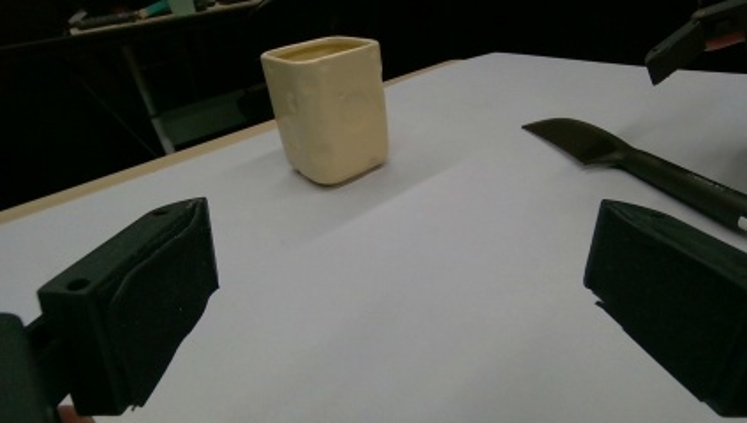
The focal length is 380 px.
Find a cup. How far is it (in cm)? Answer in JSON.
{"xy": [330, 106], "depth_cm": 30.2}
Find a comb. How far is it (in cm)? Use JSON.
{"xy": [635, 163], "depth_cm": 30.0}
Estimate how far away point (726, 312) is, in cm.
6.2
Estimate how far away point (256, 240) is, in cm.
29.0
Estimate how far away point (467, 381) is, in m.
0.178
